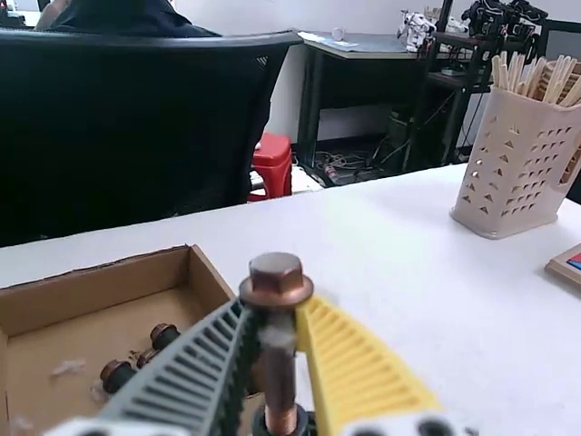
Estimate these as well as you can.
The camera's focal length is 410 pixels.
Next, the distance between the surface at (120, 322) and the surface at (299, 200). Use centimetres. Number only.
29.8
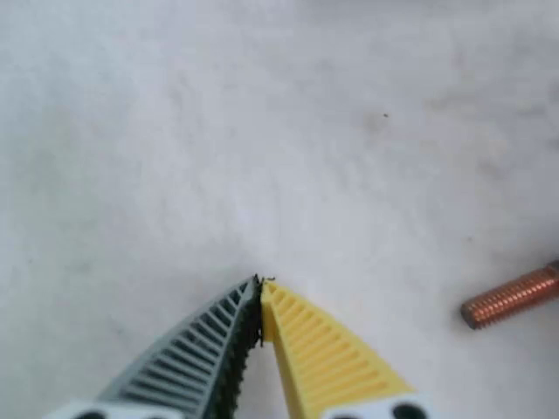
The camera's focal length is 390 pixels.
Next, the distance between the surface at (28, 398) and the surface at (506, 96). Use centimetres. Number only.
21.1
